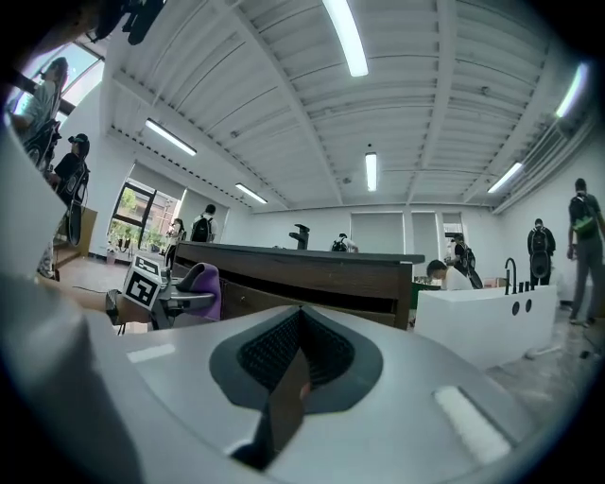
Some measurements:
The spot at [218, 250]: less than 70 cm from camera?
Yep.

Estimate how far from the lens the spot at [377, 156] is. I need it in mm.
2408 mm.

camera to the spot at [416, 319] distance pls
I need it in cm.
113.7 cm.

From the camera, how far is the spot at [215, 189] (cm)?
436.7 cm.

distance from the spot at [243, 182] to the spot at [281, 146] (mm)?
2018 mm.

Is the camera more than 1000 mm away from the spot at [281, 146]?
Yep.

